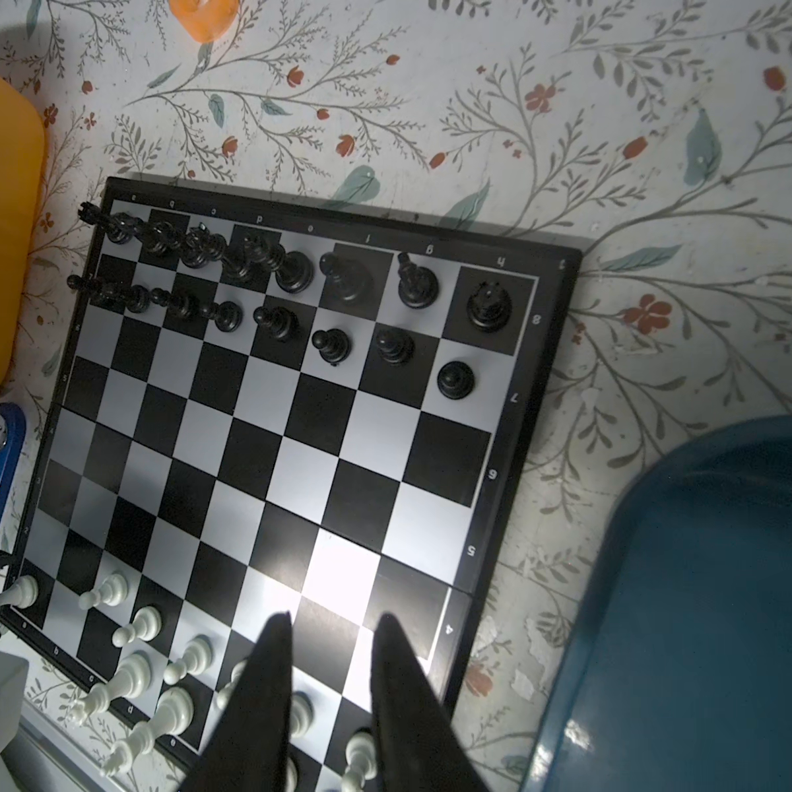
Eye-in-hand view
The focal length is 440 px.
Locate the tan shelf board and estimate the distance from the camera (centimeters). No tan shelf board in view, so I can't say.
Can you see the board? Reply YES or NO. YES
